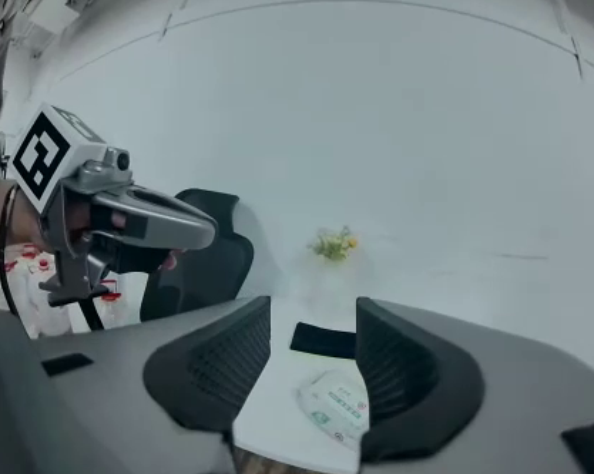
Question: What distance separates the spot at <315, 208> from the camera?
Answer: Looks like 78.1 cm.

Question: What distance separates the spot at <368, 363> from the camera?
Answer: Looks like 10.3 cm.

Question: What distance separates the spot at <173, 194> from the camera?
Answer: Looks like 96.2 cm.

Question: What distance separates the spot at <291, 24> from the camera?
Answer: Looks like 66.5 cm.

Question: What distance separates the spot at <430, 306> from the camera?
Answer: Looks like 72.7 cm.

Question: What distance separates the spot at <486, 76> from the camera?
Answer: Looks like 50.0 cm.

